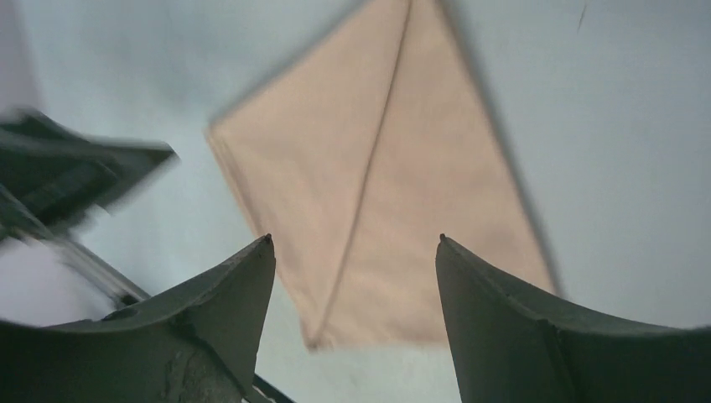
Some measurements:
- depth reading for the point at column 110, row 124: 0.444 metres
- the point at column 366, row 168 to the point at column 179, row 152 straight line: 0.233 metres
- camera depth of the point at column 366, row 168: 0.277 metres
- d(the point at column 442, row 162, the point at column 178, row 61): 0.270 metres
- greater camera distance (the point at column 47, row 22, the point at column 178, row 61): the point at column 47, row 22
